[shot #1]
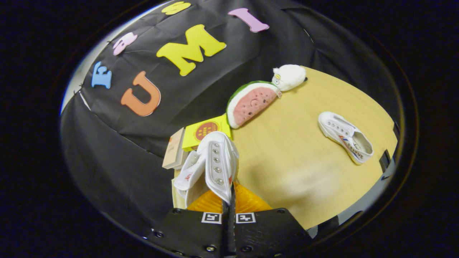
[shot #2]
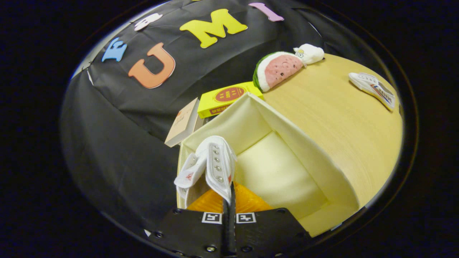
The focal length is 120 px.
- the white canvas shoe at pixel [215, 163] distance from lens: 134 millimeters
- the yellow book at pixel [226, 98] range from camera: 440 millimeters
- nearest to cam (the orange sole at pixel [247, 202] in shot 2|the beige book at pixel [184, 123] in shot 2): The orange sole
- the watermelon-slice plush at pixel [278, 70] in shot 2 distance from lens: 386 millimeters
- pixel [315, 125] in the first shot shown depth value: 349 millimeters
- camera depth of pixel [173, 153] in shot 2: 824 millimeters
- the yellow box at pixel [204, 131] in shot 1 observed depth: 577 millimeters
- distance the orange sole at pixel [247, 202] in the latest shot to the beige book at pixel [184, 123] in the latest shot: 419 millimeters
